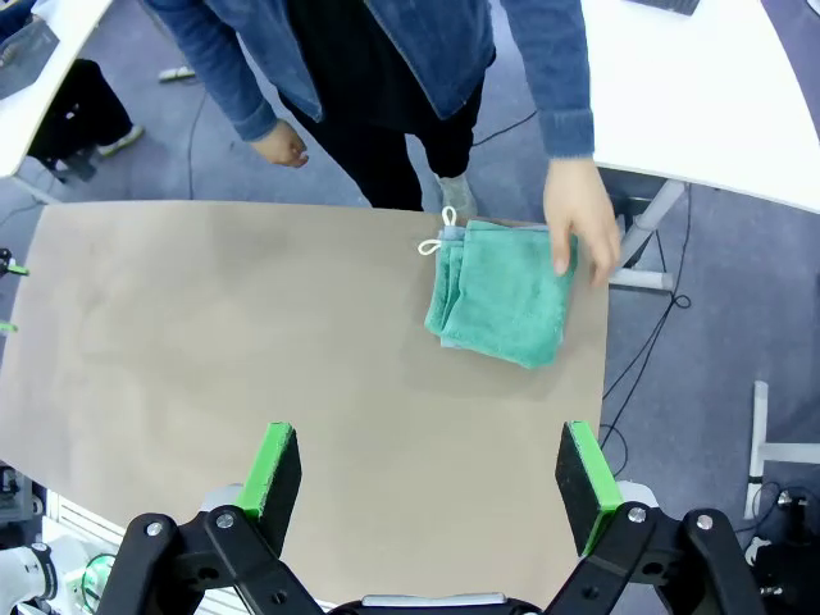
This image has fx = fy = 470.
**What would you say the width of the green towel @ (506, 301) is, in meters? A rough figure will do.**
0.18 meters

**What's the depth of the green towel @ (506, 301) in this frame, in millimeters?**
619 millimeters

